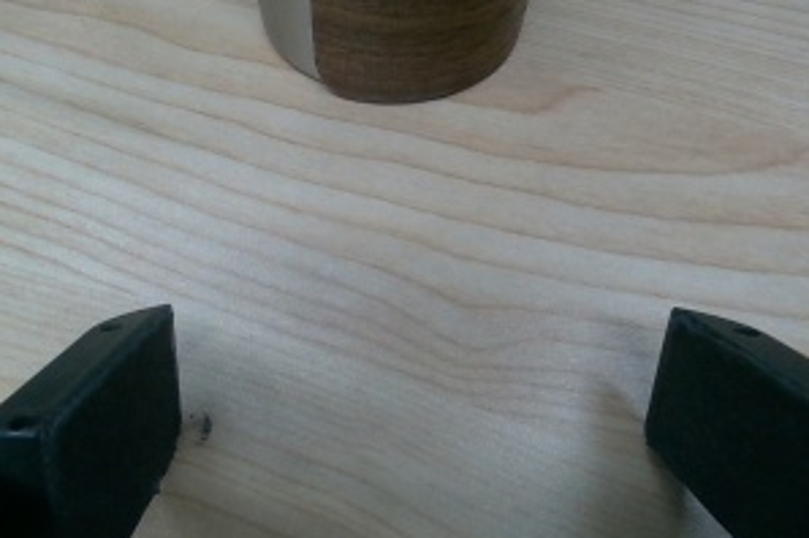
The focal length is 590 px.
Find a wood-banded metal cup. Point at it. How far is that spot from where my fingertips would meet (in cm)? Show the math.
Where the fingertips would meet: pixel (401, 349), depth ≈ 11.2 cm
Wood-banded metal cup: pixel (392, 44), depth ≈ 12.4 cm
Forward = object depth − fingertip depth = 12.4 − 11.2 = 1.2 cm
Right of the fingertips ≈ -0.1 cm
Down from the fingertips ≈ -6.3 cm
Straight-line distance = √(forward² + right² + down²) = √(1.2² + (-0.1)² + (-6.3)²) = 6.4 cm
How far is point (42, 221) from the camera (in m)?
0.12
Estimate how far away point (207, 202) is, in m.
0.13
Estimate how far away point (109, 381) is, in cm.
7.0
